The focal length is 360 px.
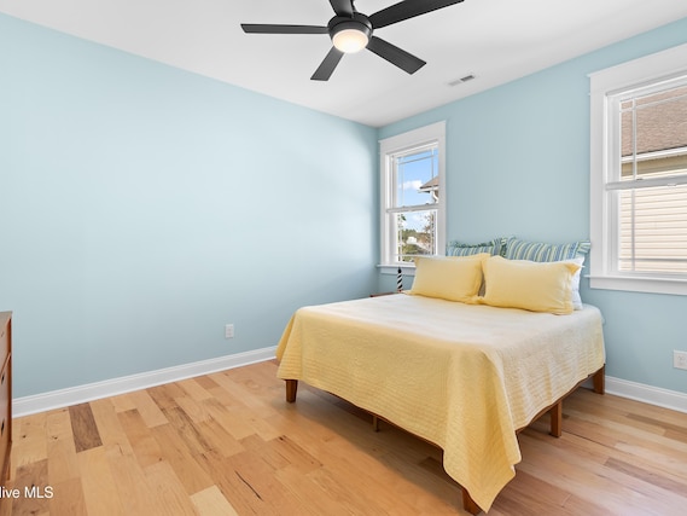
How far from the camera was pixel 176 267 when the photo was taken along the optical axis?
2.93m

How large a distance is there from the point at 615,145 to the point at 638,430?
1967 mm

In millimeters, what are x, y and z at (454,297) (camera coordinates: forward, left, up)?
(2899, -876, -317)

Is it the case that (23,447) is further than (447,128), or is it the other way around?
(447,128)

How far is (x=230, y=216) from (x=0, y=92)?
169 cm

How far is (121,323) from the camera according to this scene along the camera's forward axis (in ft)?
8.73

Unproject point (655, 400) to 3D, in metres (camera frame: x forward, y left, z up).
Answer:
(2.52, -2.10, -0.96)

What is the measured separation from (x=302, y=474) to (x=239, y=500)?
313 millimetres

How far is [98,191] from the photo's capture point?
255 centimetres

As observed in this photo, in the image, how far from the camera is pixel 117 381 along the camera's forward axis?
263 centimetres

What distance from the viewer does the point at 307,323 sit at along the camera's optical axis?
241cm

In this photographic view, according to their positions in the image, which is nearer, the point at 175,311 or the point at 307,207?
the point at 175,311

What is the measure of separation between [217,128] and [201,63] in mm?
516

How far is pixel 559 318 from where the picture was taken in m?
2.28

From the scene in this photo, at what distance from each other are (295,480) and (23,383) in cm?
199

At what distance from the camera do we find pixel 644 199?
2.67m

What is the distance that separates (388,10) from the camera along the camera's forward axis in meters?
1.88

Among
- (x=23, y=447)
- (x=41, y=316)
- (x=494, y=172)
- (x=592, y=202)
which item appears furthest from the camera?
(x=494, y=172)

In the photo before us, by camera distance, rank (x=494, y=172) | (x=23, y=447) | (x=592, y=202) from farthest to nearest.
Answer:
(x=494, y=172) > (x=592, y=202) > (x=23, y=447)

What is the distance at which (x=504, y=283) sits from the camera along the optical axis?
264cm

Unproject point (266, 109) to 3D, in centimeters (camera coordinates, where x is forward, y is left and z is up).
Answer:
(348, 76, 145)

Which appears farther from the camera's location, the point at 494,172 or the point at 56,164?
the point at 494,172

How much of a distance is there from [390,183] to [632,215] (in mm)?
2449
